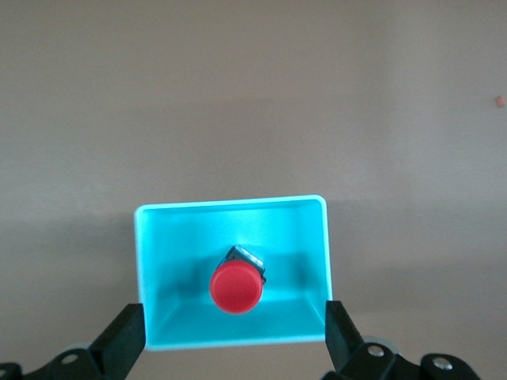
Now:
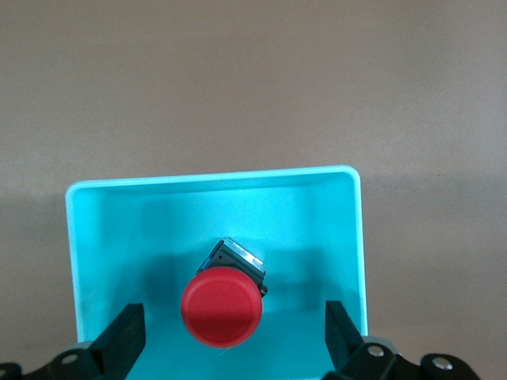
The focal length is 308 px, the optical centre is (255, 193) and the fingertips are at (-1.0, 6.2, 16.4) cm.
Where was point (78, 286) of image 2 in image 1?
[141, 275]
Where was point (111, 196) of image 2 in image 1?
[158, 215]
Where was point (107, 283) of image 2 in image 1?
[155, 275]
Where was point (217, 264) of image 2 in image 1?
[232, 260]
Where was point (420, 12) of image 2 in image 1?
[375, 83]
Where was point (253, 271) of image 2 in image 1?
[256, 267]
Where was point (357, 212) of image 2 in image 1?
[324, 227]
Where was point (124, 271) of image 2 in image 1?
[165, 268]
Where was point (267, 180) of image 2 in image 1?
[265, 204]
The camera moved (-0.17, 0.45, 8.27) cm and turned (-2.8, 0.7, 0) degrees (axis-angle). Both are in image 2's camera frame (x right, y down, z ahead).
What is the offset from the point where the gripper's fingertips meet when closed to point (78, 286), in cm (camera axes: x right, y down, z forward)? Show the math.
Same point in image 1: (141, 275)
Lens distortion: small
Without the rotation = (141, 275) rotated by (2.8, -0.7, 0) degrees = (138, 259)
Parallax in x = 138 - 78 = 60 px
Pixels from centre = 138 - 255 = -117 px
Depth = (focal length × move right - pixels from centre × move ahead) / parallax = (308 × (-0.17) - (-117) × 8.27) / 60 = (-52.36 - (-967.59)) / 60 = 915.23 / 60 = 15.3 cm
Right of the camera = (x - centre x) × depth / focal length = (78 - 255) × 15.3 / 308 = -8.8 cm
Down from the camera = (y - centre y) × depth / focal length = (286 - 193) × 15.3 / 308 = 4.6 cm
From the fingertips = (right, down, depth) - fingertips = (-8.8, 4.6, 15.3) - (-1.0, 6.2, 16.4) = (-7.8, -1.6, -1.1) cm
Between the fingers? no
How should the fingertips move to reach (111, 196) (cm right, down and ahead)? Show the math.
Same point in image 1: (158, 215)
Lens distortion: small
Without the rotation = (158, 215) rotated by (2.8, -0.7, 0) degrees = (154, 200)
Parallax in x = 154 - 111 = 43 px
Pixels from centre = 154 - 255 = -101 px
Depth = (focal length × move right - pixels from centre × move ahead) / parallax = (308 × (-0.17) - (-101) × 8.27) / 43 = (-52.36 - (-835.27)) / 43 = 782.91 / 43 = 18.2 cm
Right of the camera = (x - centre x) × depth / focal length = (111 - 255) × 18.2 / 308 = -8.5 cm
Down from the camera = (y - centre y) × depth / focal length = (196 - 193) × 18.2 / 308 = 0.2 cm
From the fingertips = (right, down, depth) - fingertips = (-8.5, 0.2, 18.2) - (-1.0, 6.2, 16.4) = (-7.5, -6.0, 1.8) cm
Between the fingers? no
